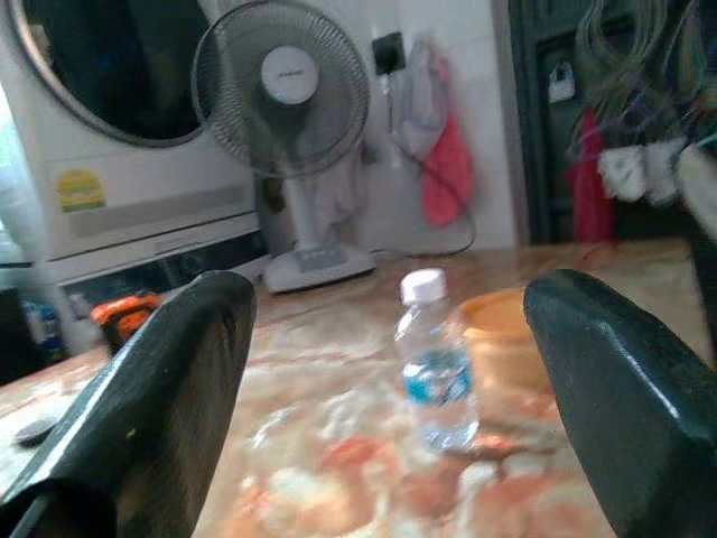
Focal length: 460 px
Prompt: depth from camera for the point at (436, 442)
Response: 34.1 centimeters

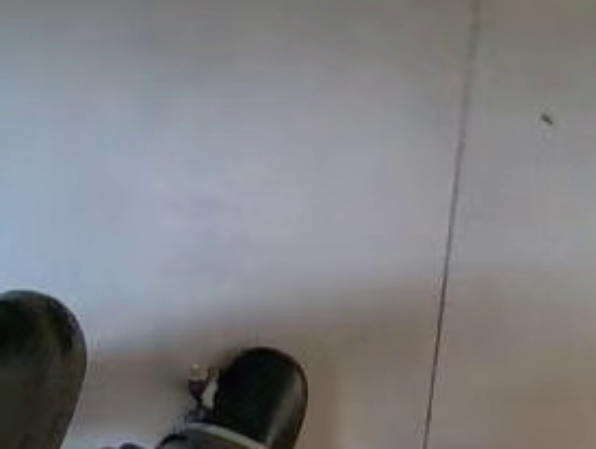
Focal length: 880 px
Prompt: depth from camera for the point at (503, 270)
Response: 65.7 centimeters

